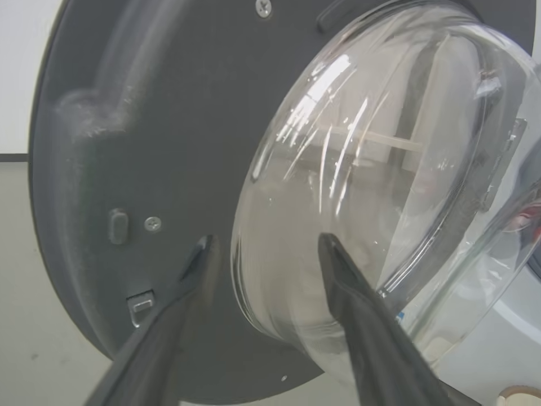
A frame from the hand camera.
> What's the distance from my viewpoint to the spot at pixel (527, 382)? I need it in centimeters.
Looks like 43.8 centimeters.
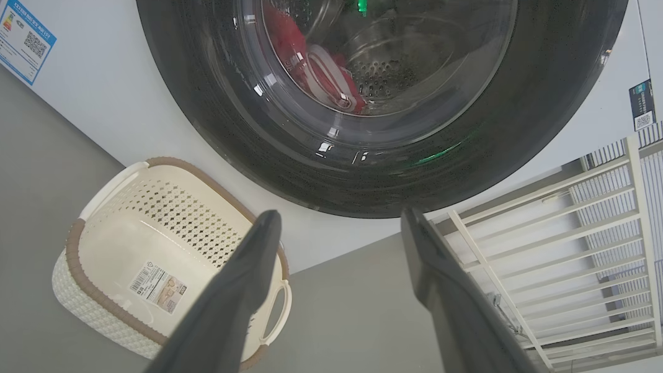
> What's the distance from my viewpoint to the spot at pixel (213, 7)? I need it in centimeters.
Looks like 33.0 centimeters.
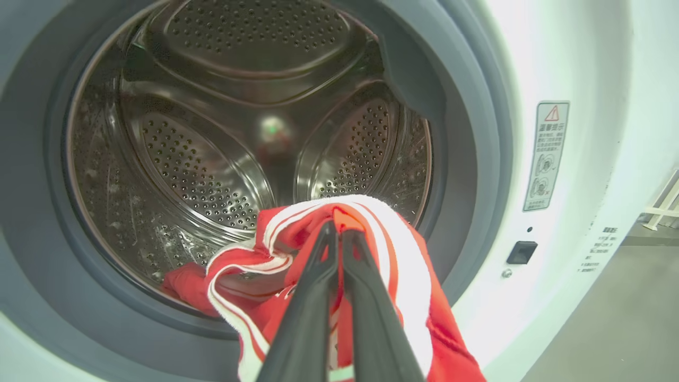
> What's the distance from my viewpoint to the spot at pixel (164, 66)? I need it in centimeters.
Looks like 38.6 centimeters.
